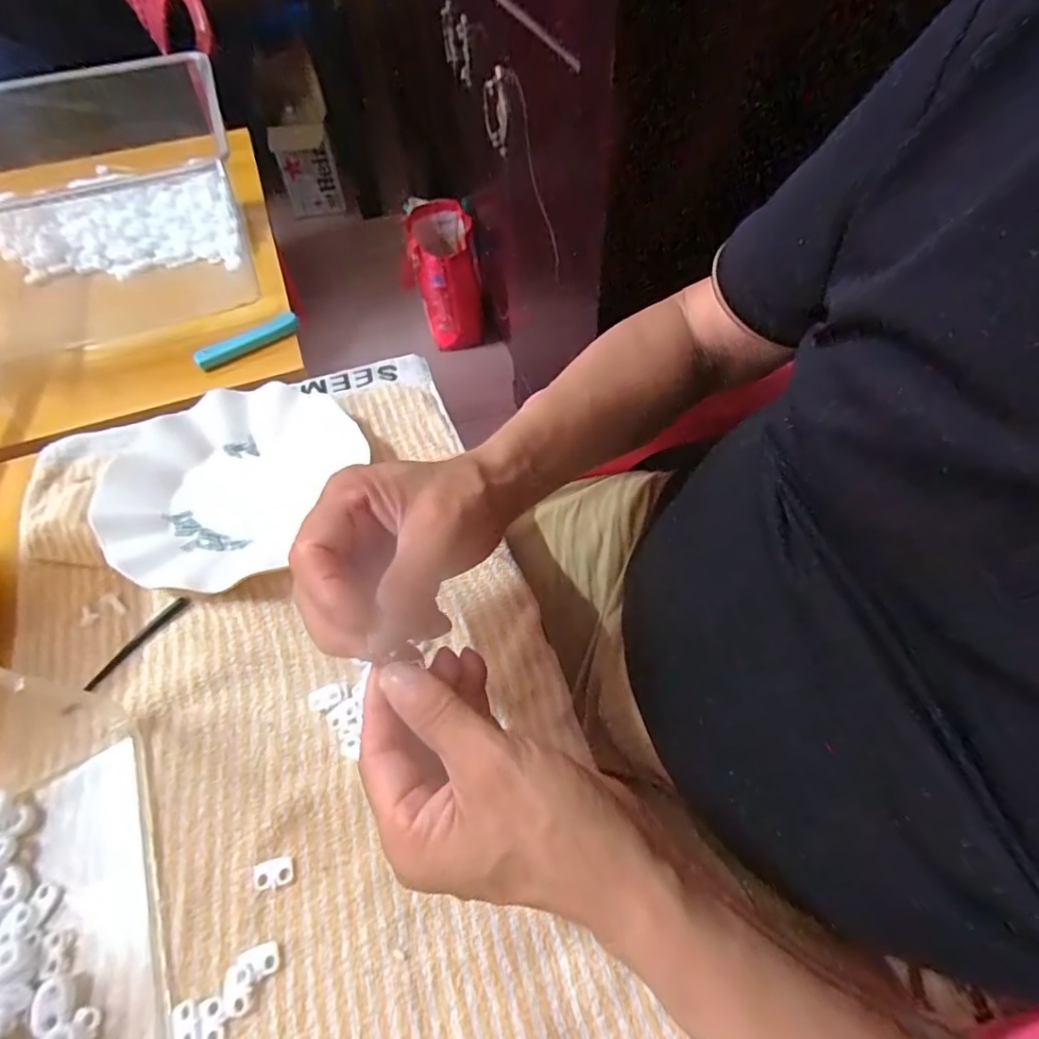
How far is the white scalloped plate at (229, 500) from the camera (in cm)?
43.1
